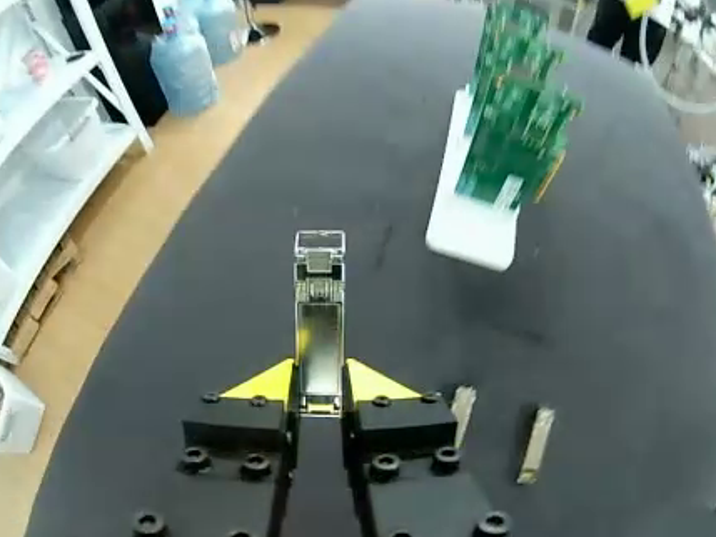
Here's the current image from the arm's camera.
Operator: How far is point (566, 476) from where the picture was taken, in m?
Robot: 0.205 m
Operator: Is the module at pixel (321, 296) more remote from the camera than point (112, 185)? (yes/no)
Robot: no
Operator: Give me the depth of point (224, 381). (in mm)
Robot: 236 mm
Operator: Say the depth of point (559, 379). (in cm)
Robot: 24.3 cm
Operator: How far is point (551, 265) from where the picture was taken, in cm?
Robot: 29.1 cm
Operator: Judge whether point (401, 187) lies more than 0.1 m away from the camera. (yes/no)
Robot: yes
